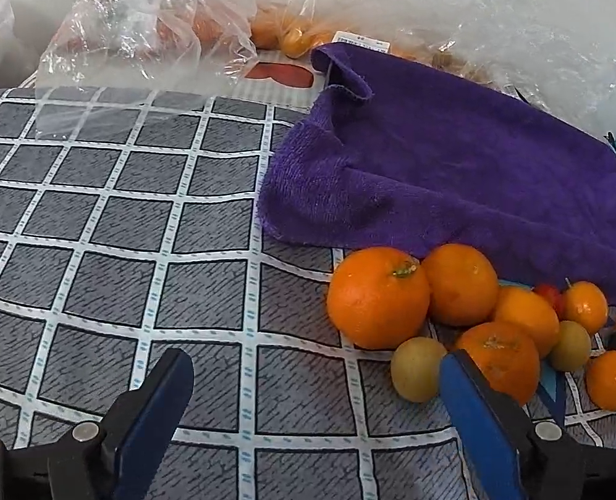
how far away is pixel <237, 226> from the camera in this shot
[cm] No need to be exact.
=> 18 centimetres
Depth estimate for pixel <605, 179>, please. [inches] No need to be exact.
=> 12 inches
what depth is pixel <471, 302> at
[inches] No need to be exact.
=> 6 inches
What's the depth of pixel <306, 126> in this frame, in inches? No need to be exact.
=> 6 inches
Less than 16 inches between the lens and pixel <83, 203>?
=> Yes
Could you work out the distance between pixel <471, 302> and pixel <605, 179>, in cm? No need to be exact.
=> 30 centimetres
